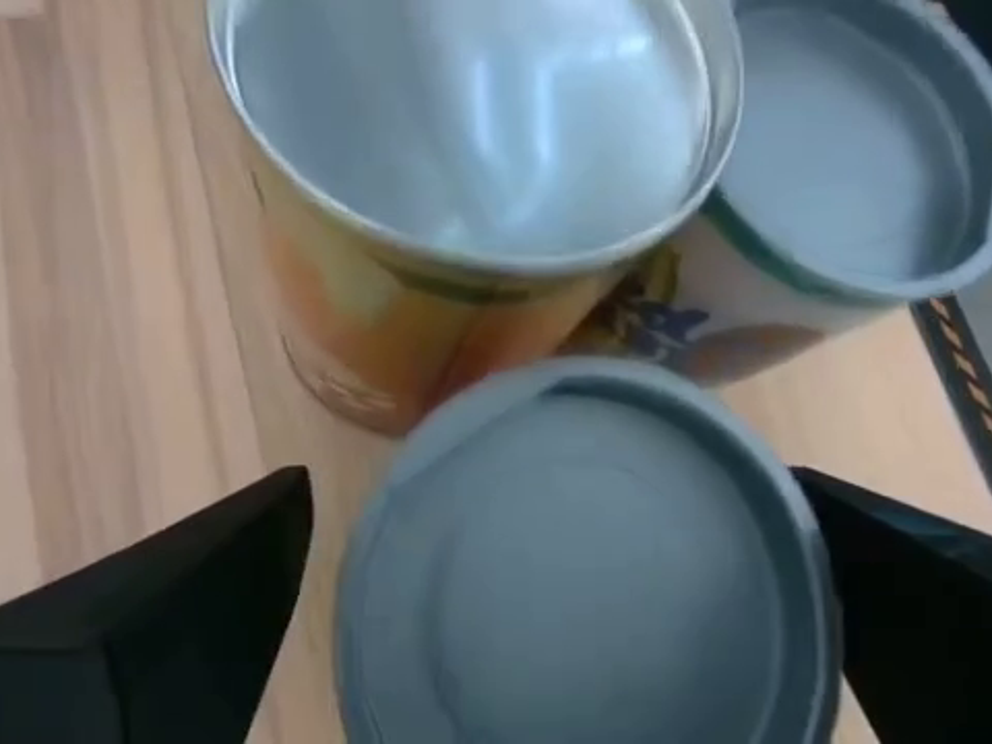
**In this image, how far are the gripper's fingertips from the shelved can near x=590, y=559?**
Roughly 23 millimeters.

